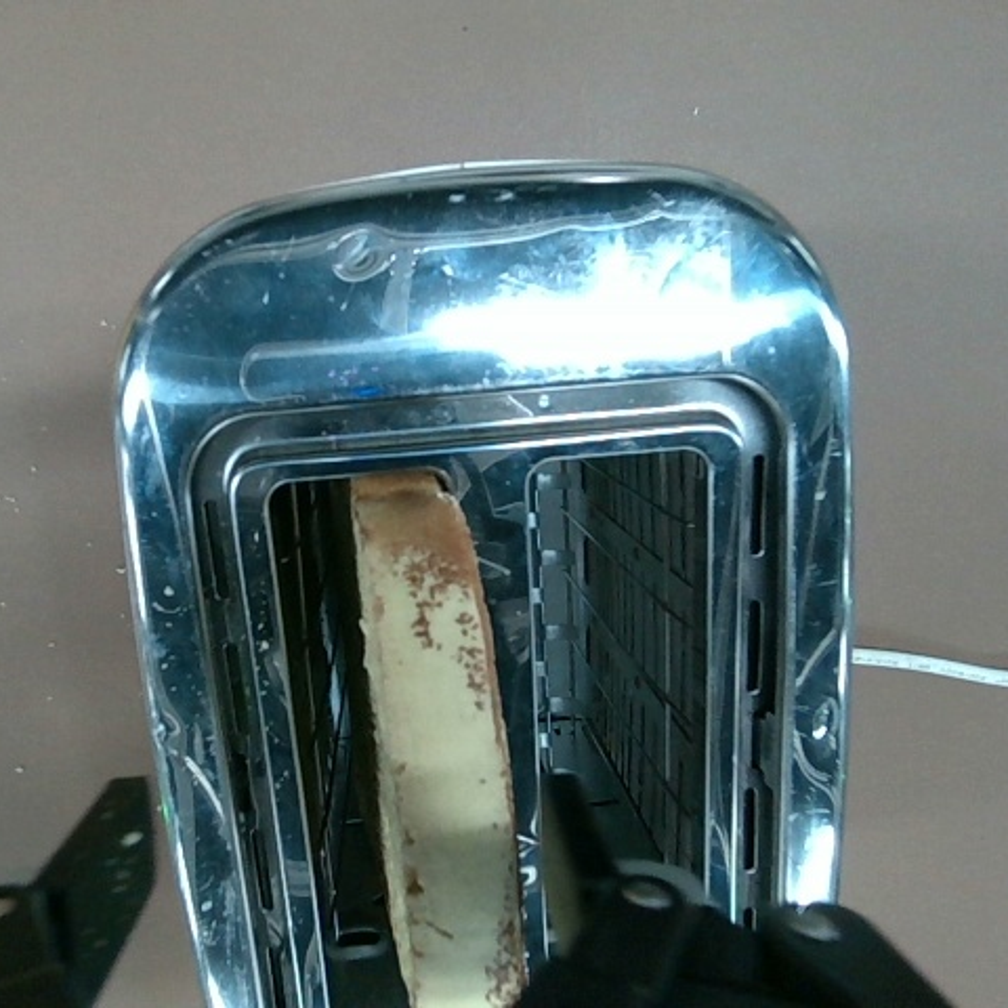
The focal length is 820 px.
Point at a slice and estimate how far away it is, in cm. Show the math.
Position in the image: (442, 754)
Edges: (375, 749), (502, 733)
Apparent size = sqrt((502 - 375)**2 + (749 - 733)**2) = 128 px
Actual size ~ 2.0 cm
Depth = focal length * actual size / apparent size = 820 * 2.0 / 128 = 12.8 cm
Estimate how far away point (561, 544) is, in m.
0.280
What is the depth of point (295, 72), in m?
0.310
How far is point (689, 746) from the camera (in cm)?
19.5
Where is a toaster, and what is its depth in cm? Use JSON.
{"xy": [599, 345], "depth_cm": 15.3}
